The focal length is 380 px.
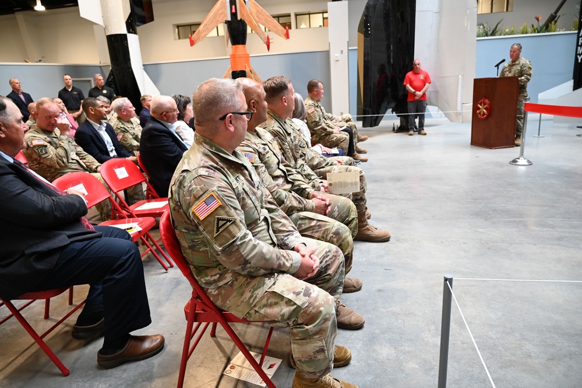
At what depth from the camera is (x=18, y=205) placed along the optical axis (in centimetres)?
170

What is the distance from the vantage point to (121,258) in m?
1.98

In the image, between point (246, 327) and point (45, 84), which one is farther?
point (45, 84)

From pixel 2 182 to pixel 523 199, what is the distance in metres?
4.56

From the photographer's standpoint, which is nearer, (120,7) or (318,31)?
(120,7)

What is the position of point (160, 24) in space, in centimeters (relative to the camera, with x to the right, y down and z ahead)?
(-557, -724, 1633)

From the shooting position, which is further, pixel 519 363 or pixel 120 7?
pixel 120 7

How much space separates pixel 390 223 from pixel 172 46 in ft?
51.4

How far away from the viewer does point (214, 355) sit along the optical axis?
6.74ft

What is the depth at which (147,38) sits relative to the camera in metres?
16.7

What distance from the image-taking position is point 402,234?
3.51 m

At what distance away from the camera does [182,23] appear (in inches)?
634

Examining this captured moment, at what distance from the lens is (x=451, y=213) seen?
3928 millimetres

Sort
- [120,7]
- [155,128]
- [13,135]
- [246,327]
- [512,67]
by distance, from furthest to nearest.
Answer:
[120,7]
[512,67]
[155,128]
[246,327]
[13,135]

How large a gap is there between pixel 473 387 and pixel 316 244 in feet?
3.15

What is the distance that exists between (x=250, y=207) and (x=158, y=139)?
2.04m

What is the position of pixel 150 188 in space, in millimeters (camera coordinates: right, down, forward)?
(-1343, -56, 3656)

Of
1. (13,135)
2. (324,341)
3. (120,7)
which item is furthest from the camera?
(120,7)

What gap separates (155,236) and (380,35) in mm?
7543

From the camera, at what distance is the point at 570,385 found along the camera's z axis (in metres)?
1.27

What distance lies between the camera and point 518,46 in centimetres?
712

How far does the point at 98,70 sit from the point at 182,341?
40.4 ft

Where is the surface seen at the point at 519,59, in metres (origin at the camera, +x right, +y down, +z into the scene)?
(4.27, -2.51, 7.13)
